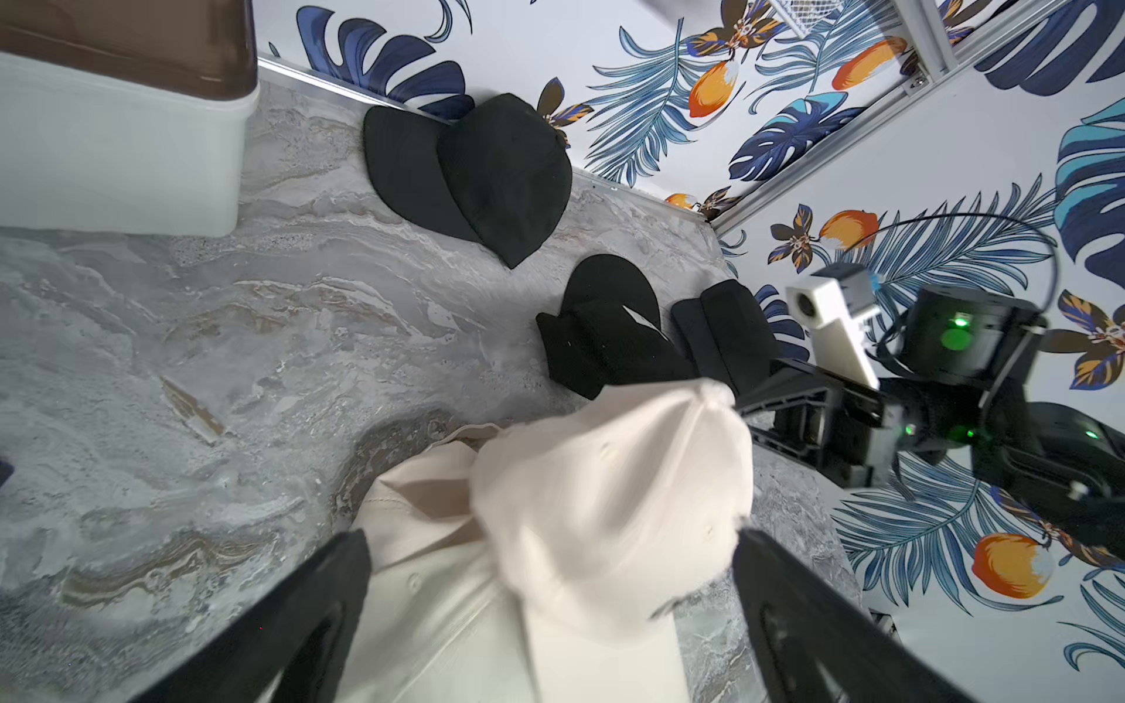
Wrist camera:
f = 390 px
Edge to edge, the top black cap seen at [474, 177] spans 0.157 m.
